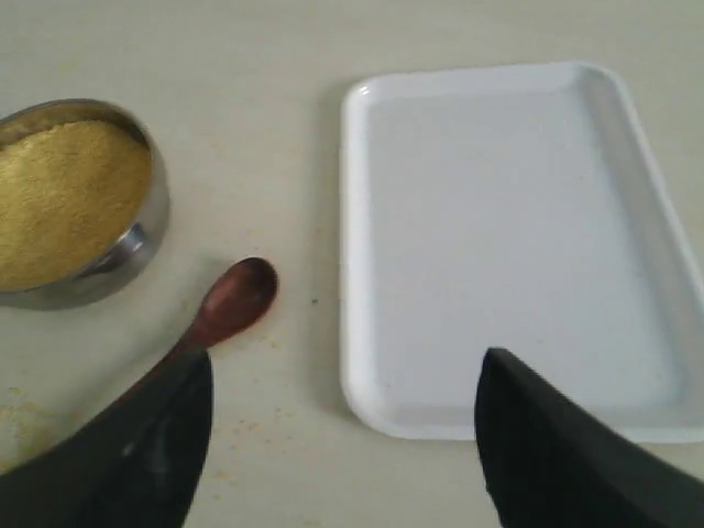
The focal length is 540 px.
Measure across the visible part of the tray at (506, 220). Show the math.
Real size: about 20.0 cm
Edges: (340, 252), (691, 252)
Apparent size = 691 - 340 = 351 px
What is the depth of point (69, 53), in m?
0.482
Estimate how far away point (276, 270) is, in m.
0.342
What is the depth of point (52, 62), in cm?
47.8
